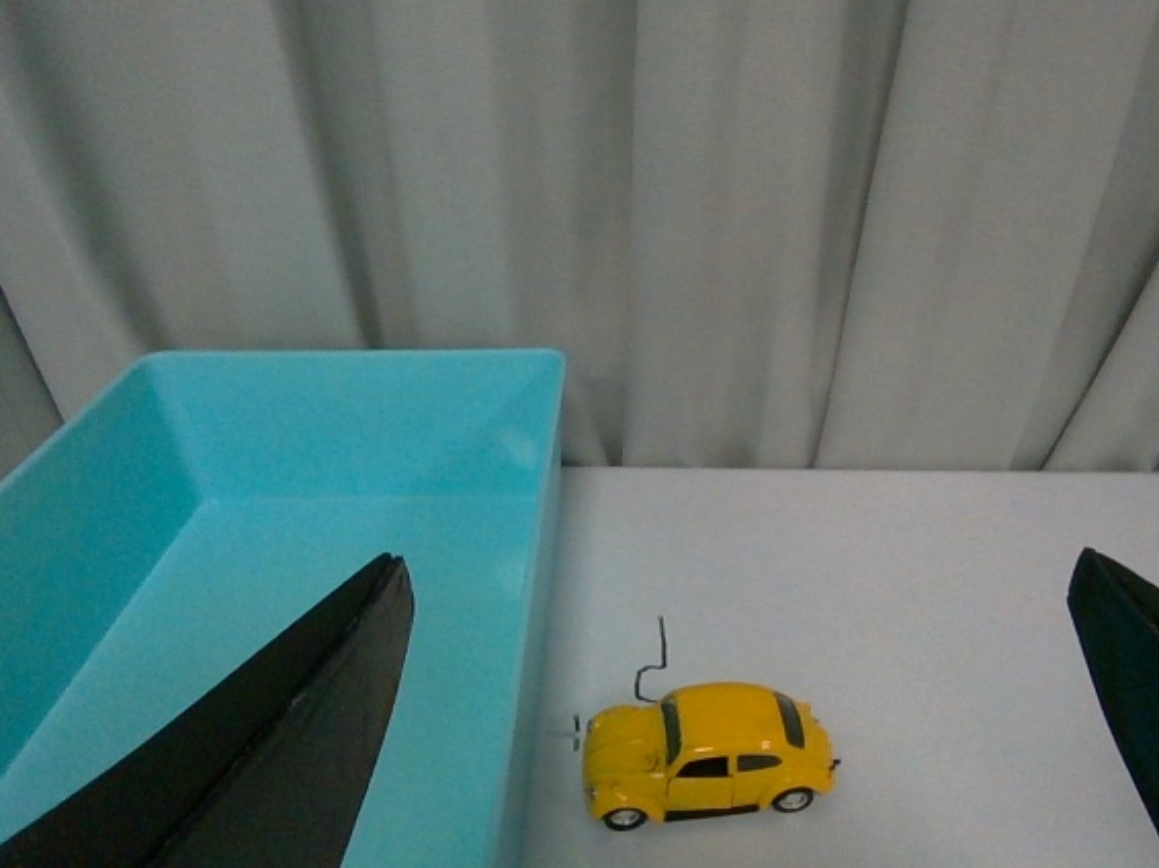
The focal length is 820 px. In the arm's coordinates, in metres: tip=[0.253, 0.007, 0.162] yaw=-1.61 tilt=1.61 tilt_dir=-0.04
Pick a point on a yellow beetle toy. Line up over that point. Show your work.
Yellow beetle toy: pixel (709, 754)
Where the gripper would land: below the picture
Offset right in the picture ≈ 0.018 m
Offset up in the picture ≈ 0.139 m
Picture right, in the arm's axes = (cos(yaw), sin(yaw)) = (cos(-1.61), sin(-1.61)) = (-0.039, -0.999)
Picture up, in the arm's axes = (-sin(yaw), cos(yaw)) = (0.999, -0.039)
Move = offset right × picture right + offset up × picture up = 0.018 × (-0.039, -0.999) + 0.139 × (0.999, -0.039) = (0.138, -0.023) m
Target = tip + move = (0.253, 0.007) + (0.138, -0.023) = (0.391, -0.016) m
Distance to move = √(0.138² + (-0.023)²) = 0.140 m
Already lined up (within 0.02 m)? 0.140 ≥ 0.02, so no
